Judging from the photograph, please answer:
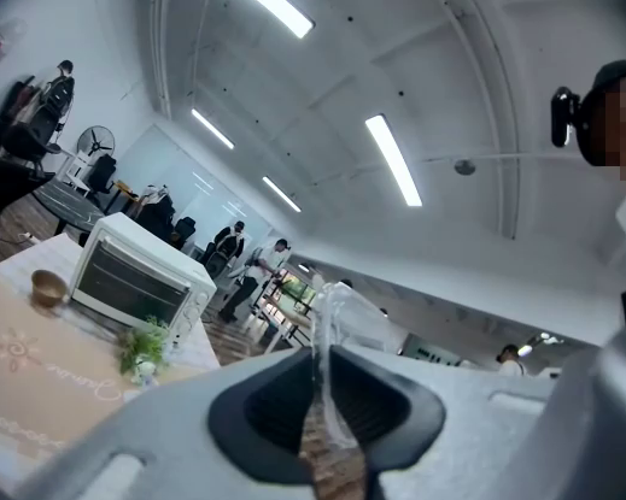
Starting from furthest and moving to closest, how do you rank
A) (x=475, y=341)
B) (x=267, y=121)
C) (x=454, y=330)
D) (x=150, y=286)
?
(x=454, y=330), (x=475, y=341), (x=267, y=121), (x=150, y=286)

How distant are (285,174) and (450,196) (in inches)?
156.44

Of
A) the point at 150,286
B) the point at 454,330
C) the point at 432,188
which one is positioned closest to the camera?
the point at 150,286

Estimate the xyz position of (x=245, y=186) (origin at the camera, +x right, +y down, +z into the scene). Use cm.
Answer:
(-185.2, -177.0, 472.2)

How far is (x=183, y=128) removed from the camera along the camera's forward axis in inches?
142.32

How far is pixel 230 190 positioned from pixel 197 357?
477.6 cm

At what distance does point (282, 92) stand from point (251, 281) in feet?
11.10

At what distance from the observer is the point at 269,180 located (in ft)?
13.18

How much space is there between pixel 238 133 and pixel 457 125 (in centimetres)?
469.9

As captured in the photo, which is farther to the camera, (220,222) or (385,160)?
(220,222)

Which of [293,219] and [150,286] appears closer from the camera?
[150,286]

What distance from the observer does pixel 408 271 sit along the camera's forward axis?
2949 mm

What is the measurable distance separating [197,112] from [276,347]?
505.2 cm

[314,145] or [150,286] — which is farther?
[314,145]

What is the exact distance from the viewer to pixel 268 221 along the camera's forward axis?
5.19 meters

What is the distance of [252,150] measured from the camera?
4.51 metres

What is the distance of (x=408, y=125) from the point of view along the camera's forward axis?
2045 mm

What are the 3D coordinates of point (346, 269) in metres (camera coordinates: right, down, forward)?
(0.753, 0.428, 3.993)

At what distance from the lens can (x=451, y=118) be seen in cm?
158.9

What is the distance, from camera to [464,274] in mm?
2265

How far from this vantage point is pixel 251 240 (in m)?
5.01

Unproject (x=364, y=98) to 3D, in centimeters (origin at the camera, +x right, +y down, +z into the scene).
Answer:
(70.6, -210.2, 205.6)

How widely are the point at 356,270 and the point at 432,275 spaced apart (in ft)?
5.01
